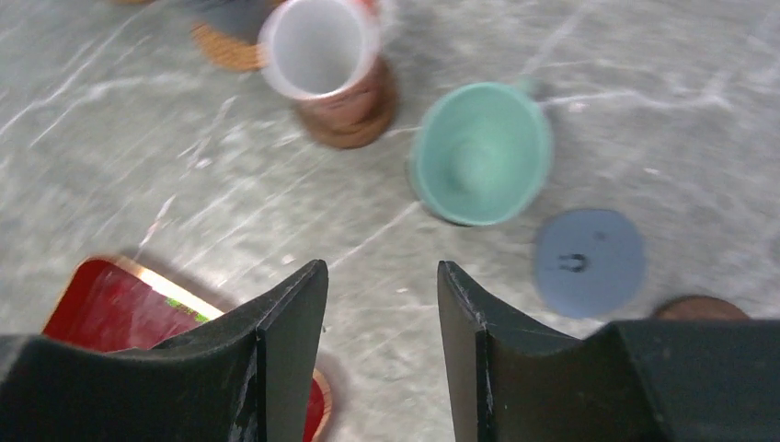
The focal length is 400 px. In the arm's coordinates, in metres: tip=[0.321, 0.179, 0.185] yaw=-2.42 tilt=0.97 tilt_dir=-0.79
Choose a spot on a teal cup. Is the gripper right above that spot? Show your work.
Teal cup: pixel (480, 158)
Going straight down, the gripper lands at: (411, 263)
Error right in the picture ~ 0.055 m
Error up in the picture ~ 0.082 m
Picture right, in the arm's axes = (cos(yaw), sin(yaw)) = (cos(-2.42), sin(-2.42)) = (-0.751, -0.661)
Picture up, in the arm's axes = (-sin(yaw), cos(yaw)) = (0.661, -0.751)
Move = error right * picture right + error up * picture up = 0.055 * (-0.751, -0.661) + 0.082 * (0.661, -0.751) = (0.013, -0.098) m
New position = tip + move = (0.321, 0.179) + (0.013, -0.098) = (0.334, 0.081) m
Distance to move = sqrt(0.013**2 + (-0.098)**2) = 0.099 m
Lined up (within 0.02 m)? 0.099 >= 0.02, so no
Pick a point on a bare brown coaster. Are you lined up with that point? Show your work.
Bare brown coaster: pixel (692, 308)
Going straight down, the gripper lands at: (411, 263)
Error right in the picture ~ 0.211 m
Error up in the picture ~ -0.034 m
Picture right, in the arm's axes = (cos(yaw), sin(yaw)) = (cos(-2.42), sin(-2.42)) = (-0.751, -0.661)
Picture up, in the arm's axes = (-sin(yaw), cos(yaw)) = (0.661, -0.751)
Move = error right * picture right + error up * picture up = 0.211 * (-0.751, -0.661) + (-0.034) * (0.661, -0.751) = (-0.181, -0.114) m
New position = tip + move = (0.321, 0.179) + (-0.181, -0.114) = (0.140, 0.065) m
Distance to move = sqrt((-0.181)**2 + (-0.114)**2) = 0.214 m
Lined up (within 0.02 m)? 0.214 >= 0.02, so no
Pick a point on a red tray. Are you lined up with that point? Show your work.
Red tray: pixel (122, 308)
Going straight down, the gripper lands at: (411, 263)
Error right in the picture ~ -0.247 m
Error up in the picture ~ -0.038 m
Picture right, in the arm's axes = (cos(yaw), sin(yaw)) = (cos(-2.42), sin(-2.42)) = (-0.751, -0.661)
Picture up, in the arm's axes = (-sin(yaw), cos(yaw)) = (0.661, -0.751)
Move = error right * picture right + error up * picture up = -0.247 * (-0.751, -0.661) + (-0.038) * (0.661, -0.751) = (0.160, 0.192) m
New position = tip + move = (0.321, 0.179) + (0.160, 0.192) = (0.481, 0.371) m
Distance to move = sqrt(0.160**2 + 0.192**2) = 0.250 m
Lined up (within 0.02 m)? 0.250 >= 0.02, so no
